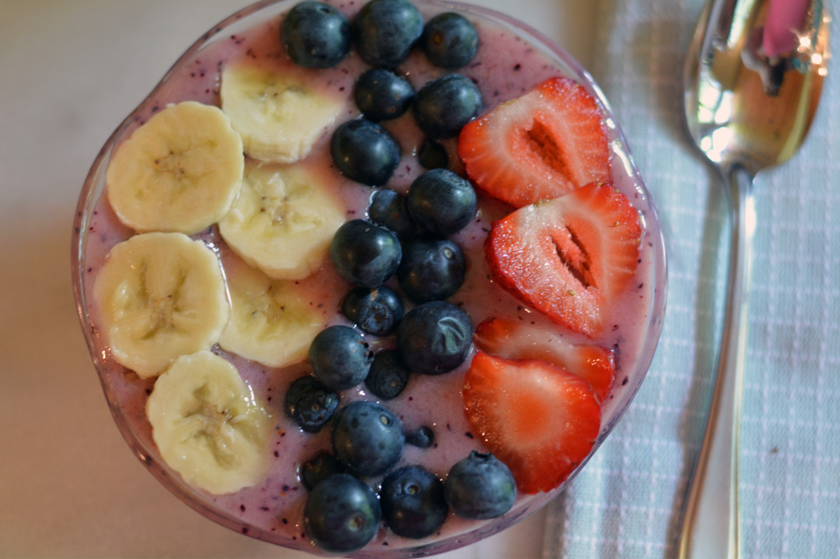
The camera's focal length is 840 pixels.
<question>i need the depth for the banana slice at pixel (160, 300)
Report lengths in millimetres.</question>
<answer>I'd estimate 187 millimetres.</answer>
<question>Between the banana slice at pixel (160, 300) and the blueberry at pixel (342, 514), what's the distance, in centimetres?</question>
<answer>Looks like 6.2 centimetres.</answer>
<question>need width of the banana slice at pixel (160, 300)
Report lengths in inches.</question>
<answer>It measures about 1.2 inches.</answer>
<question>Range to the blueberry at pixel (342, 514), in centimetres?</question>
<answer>17.0 centimetres, roughly.</answer>
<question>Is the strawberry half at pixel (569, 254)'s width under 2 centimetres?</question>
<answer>No</answer>
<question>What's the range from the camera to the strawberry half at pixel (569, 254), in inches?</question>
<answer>That's 7.4 inches.</answer>
